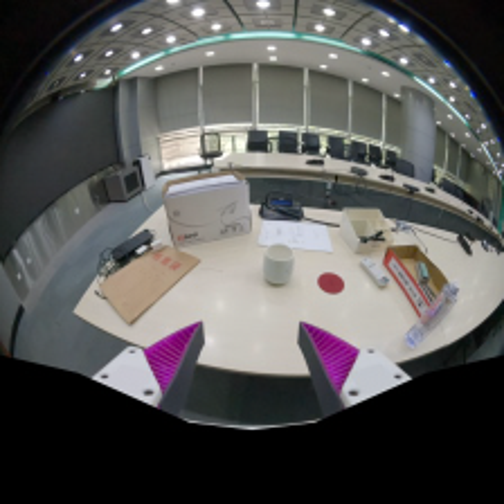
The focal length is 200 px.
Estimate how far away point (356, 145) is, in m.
4.28
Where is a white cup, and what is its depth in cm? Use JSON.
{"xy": [280, 271], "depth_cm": 55.0}
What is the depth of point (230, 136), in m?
4.50
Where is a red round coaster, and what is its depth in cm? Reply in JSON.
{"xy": [329, 282], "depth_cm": 59.7}
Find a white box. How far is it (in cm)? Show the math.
Position in the image: (208, 208)
Endpoints: (166, 215), (248, 199)
Size in the image = √((248 - 166)² + (215 - 199)²) = 84 px
True size ≈ 30.9 cm
Depth = focal length · true size / size in the image = 200 · 30.9 / 84 = 73.6 cm
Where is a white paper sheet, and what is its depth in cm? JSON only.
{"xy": [295, 235], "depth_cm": 81.5}
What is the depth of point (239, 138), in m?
4.55
